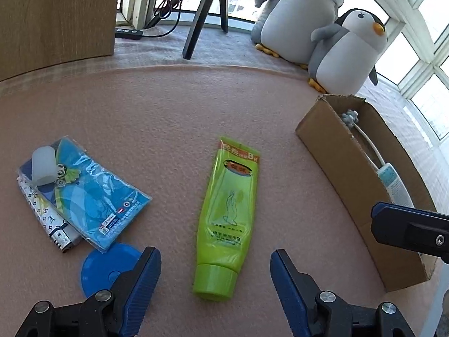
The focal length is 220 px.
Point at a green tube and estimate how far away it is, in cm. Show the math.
Pixel: (225, 223)
Endpoints: (200, 215), (252, 224)
Size in pixels = √((252 − 200)² + (224 − 215)²) = 53 px
Actual size ≈ 4.3 cm
Distance from the camera = focal length × actual size ÷ size in pixels = 220 × 4.3 ÷ 53 = 17.8 cm
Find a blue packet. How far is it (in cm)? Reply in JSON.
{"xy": [87, 194], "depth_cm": 14.8}
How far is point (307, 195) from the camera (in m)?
0.230
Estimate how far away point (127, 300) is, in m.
0.073
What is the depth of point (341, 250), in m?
0.208
